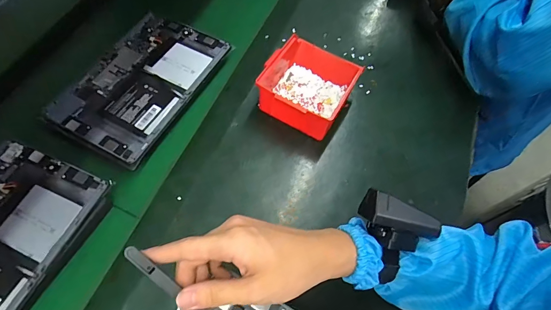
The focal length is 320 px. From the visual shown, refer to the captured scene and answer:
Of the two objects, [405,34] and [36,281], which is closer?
[36,281]

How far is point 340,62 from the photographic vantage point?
50.3 centimetres

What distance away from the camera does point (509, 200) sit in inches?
46.20

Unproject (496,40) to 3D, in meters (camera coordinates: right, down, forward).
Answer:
(0.306, -0.158, 0.442)

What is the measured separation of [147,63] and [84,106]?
11.6 cm

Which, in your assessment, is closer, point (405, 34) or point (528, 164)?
point (405, 34)

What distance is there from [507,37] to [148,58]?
52.4 centimetres

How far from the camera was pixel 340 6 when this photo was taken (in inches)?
24.78

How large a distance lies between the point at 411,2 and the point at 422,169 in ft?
1.153

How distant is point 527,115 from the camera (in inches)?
23.95

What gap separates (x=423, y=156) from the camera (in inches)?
19.08

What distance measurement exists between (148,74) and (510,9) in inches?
20.77

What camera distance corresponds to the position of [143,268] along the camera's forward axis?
0.249m

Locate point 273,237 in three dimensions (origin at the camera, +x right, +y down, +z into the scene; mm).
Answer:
(-2, 67, 261)

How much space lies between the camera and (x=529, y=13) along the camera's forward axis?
41.5 cm

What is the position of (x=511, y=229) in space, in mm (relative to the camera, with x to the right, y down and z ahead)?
(248, 78, 336)

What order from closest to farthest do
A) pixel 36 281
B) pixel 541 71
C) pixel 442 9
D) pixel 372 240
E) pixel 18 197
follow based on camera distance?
pixel 372 240, pixel 36 281, pixel 18 197, pixel 541 71, pixel 442 9

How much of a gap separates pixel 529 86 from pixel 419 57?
0.576 feet

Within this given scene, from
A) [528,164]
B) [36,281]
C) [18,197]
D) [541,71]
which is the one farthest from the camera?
[528,164]

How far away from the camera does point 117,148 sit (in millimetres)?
437

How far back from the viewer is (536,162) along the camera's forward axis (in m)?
1.179

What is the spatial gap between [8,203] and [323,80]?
0.467 metres

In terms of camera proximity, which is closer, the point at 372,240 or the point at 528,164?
the point at 372,240
